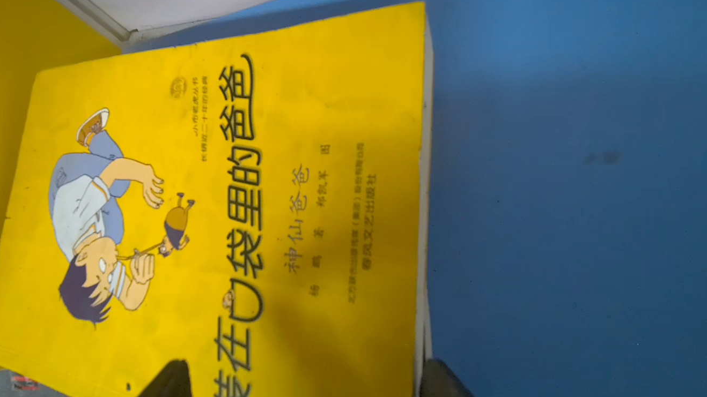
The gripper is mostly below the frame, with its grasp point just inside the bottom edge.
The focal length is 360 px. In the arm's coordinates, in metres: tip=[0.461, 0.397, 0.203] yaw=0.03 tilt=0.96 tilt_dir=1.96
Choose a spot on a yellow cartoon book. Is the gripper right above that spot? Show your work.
Yellow cartoon book: pixel (213, 234)
Spot straight below the gripper: (316, 378)
Error right in the image ≈ -0.037 m
Error up in the image ≈ 0.043 m
Image right, in the arm's axes = (cos(yaw), sin(yaw)) = (cos(0.03), sin(0.03)) = (1.000, 0.030)
Image up, in the arm's axes = (-sin(yaw), cos(yaw)) = (-0.030, 1.000)
Move = error right × image right + error up × image up = -0.037 × (1.000, 0.030) + 0.043 × (-0.030, 1.000) = (-0.038, 0.042) m
Goal = tip + move = (0.461, 0.397) + (-0.038, 0.042) = (0.423, 0.439) m
Distance to move = √((-0.038)² + 0.042²) = 0.057 m
Lined up (within 0.02 m)? 0.057 ≥ 0.02, so no
